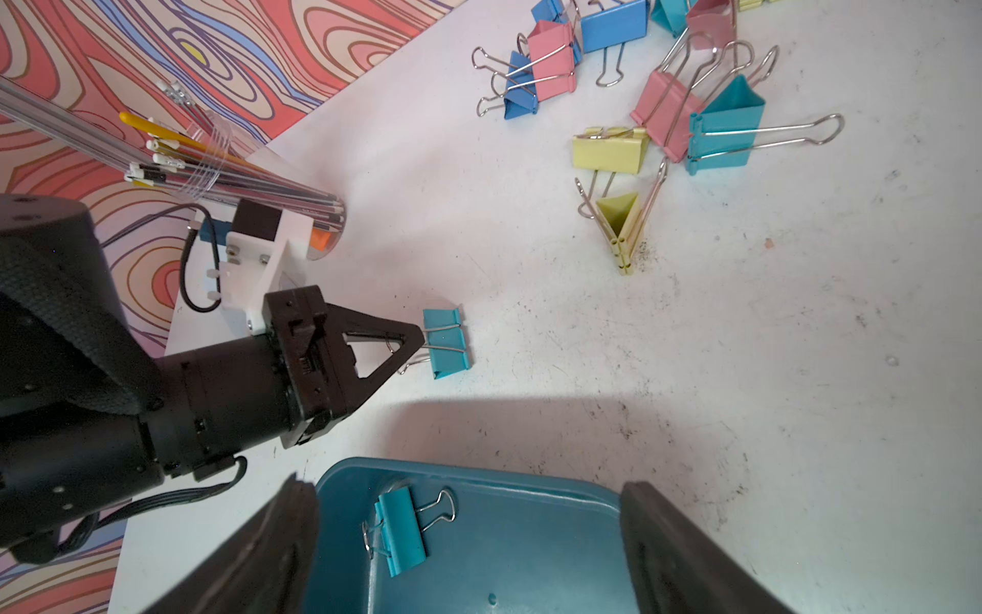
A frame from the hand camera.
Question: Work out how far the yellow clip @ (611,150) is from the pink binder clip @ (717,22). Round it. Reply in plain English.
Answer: Taking depth into account, the yellow clip @ (611,150) and the pink binder clip @ (717,22) are 10 cm apart.

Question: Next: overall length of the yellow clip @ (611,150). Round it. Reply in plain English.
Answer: The length of the yellow clip @ (611,150) is about 5 cm.

